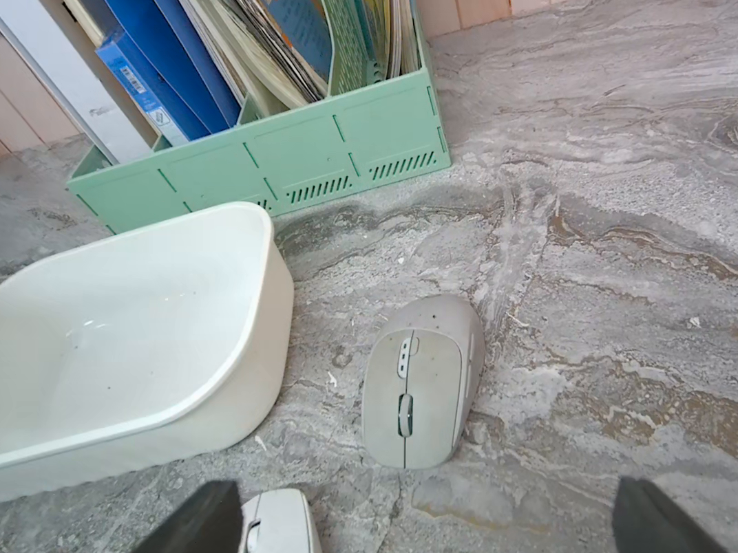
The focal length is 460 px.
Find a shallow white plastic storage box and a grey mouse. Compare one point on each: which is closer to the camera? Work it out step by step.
Shallow white plastic storage box: at (110, 368), depth ≈ 37.0 cm
Grey mouse: at (427, 356), depth ≈ 26.0 cm
Depths: 26.0 < 37.0
Closer: grey mouse
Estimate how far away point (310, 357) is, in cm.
32.4
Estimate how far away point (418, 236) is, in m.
0.376
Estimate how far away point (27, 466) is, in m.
0.261
